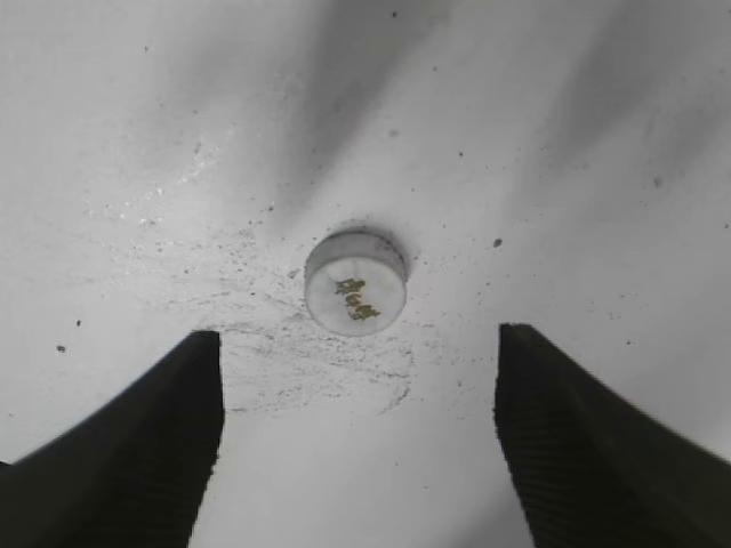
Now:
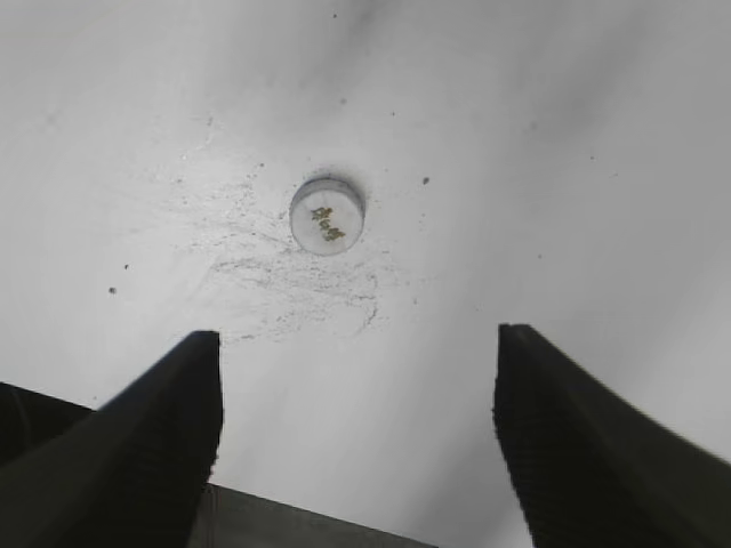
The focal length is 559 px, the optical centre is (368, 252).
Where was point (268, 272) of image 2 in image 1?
[271, 339]
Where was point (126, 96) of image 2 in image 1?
[73, 104]
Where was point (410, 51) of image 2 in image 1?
[504, 68]
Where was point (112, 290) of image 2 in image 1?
[61, 348]
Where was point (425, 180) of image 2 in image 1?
[497, 242]
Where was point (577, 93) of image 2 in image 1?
out of view
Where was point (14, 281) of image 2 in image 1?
out of view
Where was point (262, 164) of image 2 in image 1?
[270, 208]
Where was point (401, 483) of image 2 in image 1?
out of view
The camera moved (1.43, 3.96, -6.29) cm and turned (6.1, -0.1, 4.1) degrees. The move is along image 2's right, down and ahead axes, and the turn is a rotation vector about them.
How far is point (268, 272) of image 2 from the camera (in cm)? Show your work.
In image 1: (271, 339)
Lens distortion: small
With the camera's turn undone = (271, 339) rotated by (-6.1, 0.1, -4.1) degrees = (279, 408)
Shift in y = 408 - 272 = 136 px
Pixels from centre = 408 - 252 = 156 px
Depth = (focal length * move down - pixels from centre * move ahead) / shift = (559 * 3.96 - 156 * (-6.29)) / 136 = (2213.64 - (-981.24)) / 136 = 3194.88 / 136 = 23.5 cm
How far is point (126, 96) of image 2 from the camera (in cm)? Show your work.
In image 1: (73, 104)
Lens distortion: small
With the camera's turn undone = (73, 104) rotated by (-6.1, 0.1, -4.1) degrees = (73, 187)
Shift in y = 187 - 96 = 91 px
Pixels from centre = 187 - 252 = -65 px
Depth = (focal length * move down - pixels from centre * move ahead) / shift = (559 * 3.96 - (-65) * (-6.29)) / 91 = (2213.64 - 408.85) / 91 = 1804.79 / 91 = 19.8 cm
